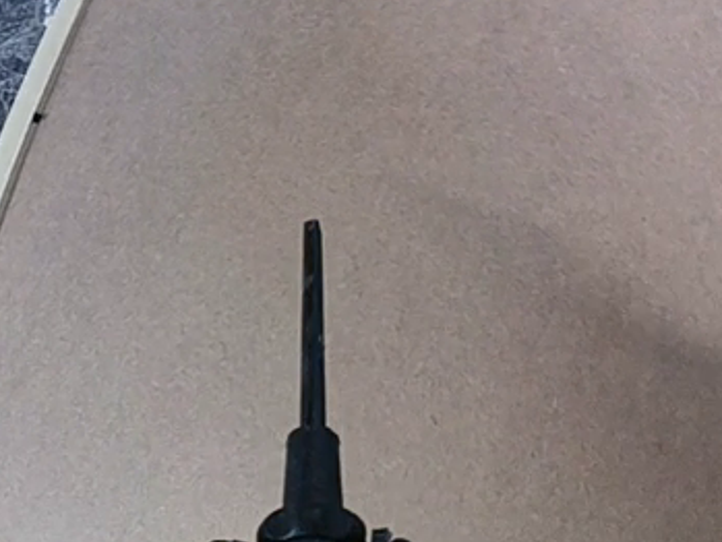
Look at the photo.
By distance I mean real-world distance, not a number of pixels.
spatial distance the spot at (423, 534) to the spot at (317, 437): 12.4 centimeters
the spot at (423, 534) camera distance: 21.6 centimeters
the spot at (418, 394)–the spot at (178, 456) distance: 8.9 centimeters
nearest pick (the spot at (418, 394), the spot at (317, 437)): the spot at (317, 437)
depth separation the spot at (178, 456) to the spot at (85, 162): 6.1 centimeters
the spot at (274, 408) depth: 24.3 centimeters
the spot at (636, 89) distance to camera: 25.1 centimeters
